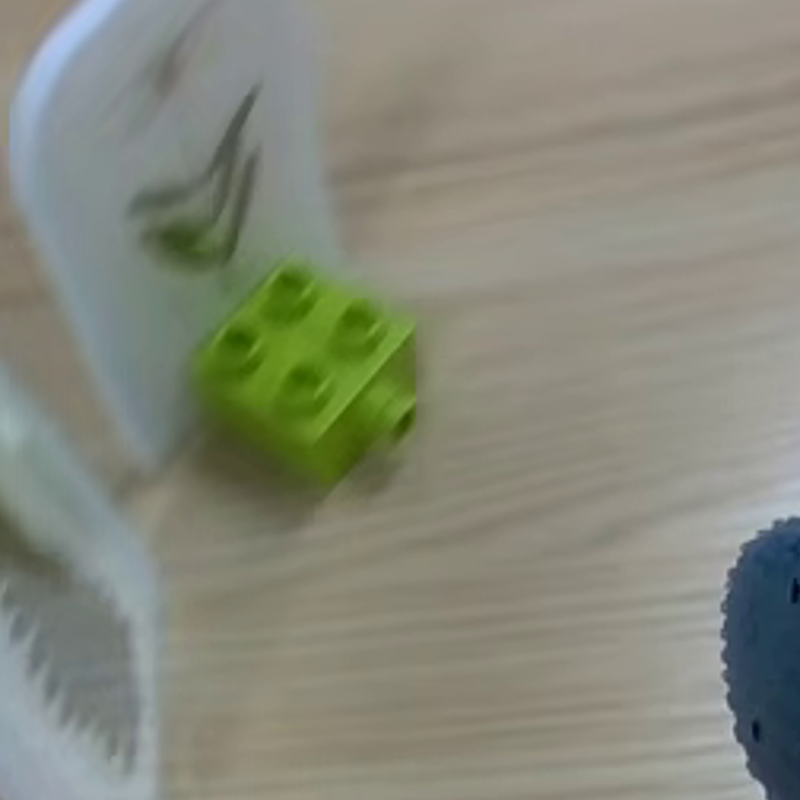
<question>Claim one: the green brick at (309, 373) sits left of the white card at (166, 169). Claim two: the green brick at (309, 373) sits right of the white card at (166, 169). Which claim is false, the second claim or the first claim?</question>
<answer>the first claim</answer>
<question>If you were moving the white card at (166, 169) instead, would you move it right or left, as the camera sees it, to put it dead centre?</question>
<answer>right</answer>
